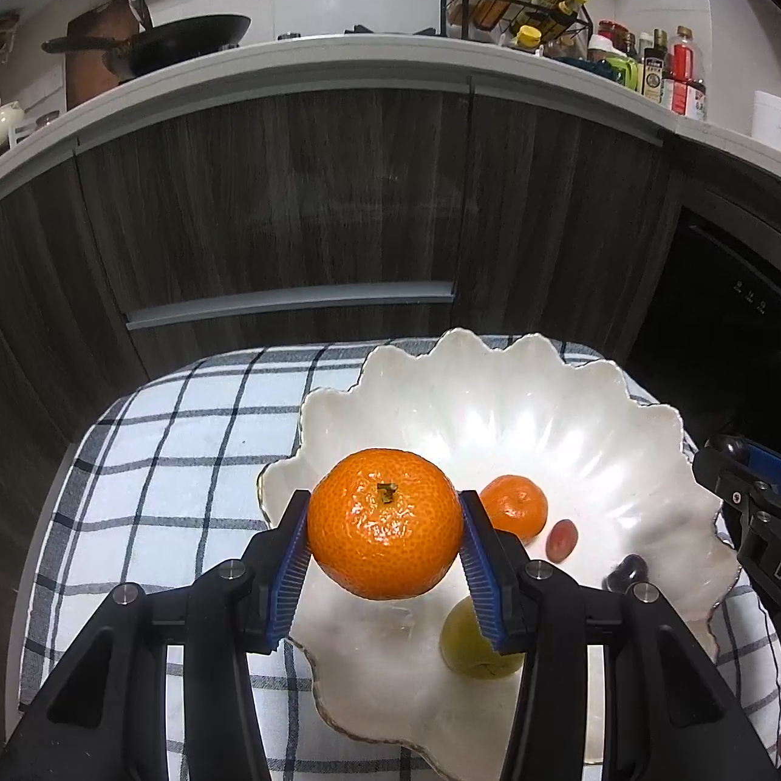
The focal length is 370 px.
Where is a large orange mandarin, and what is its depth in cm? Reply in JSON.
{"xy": [383, 516], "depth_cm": 9.1}
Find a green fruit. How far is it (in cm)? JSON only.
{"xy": [467, 653], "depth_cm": 14.3}
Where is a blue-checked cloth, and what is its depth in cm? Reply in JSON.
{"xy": [157, 500], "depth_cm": 24.0}
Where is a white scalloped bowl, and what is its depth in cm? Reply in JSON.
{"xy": [474, 409], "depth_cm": 27.6}
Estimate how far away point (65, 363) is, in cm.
58.6
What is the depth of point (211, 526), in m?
0.23
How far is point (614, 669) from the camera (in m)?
0.05
